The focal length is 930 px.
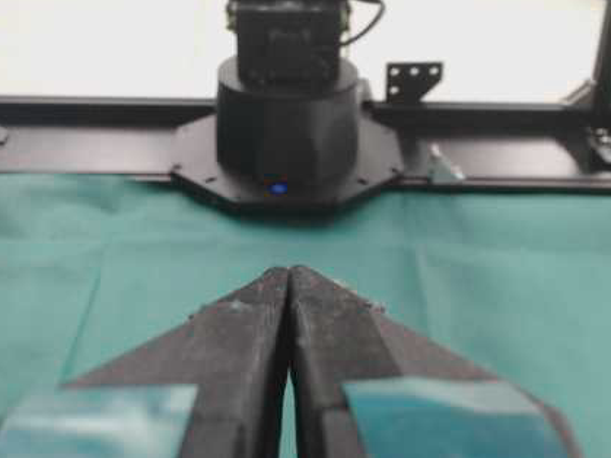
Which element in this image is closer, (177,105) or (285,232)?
(285,232)

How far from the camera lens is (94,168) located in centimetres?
80.4

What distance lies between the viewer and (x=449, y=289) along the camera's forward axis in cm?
67.2

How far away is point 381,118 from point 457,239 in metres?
0.24

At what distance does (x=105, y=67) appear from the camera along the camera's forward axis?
2909mm

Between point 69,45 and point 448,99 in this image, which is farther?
point 69,45

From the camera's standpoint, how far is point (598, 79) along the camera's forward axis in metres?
0.93

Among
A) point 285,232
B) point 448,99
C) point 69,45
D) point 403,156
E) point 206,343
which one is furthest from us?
point 69,45

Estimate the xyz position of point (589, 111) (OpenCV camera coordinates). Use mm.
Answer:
(282, -116, 936)

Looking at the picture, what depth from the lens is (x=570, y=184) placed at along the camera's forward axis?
0.80 m

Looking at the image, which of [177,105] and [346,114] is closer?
[346,114]

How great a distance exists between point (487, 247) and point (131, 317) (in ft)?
0.92

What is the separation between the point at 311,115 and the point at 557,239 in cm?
21.7

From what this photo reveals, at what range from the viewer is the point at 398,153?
2.683ft

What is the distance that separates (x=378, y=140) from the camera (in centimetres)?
83.8

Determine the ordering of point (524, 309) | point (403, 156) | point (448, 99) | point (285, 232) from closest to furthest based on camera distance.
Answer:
1. point (524, 309)
2. point (285, 232)
3. point (403, 156)
4. point (448, 99)

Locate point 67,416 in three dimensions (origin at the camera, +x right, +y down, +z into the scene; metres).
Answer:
(-0.018, 0.014, 0.071)

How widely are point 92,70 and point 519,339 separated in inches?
113.67

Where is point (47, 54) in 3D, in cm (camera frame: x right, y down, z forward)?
(-83.8, -56.6, 300.3)

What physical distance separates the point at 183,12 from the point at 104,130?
102.14 inches

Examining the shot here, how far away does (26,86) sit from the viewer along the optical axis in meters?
2.77

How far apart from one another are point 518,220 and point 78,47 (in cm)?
255.1

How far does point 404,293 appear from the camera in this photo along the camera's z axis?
66.6 centimetres
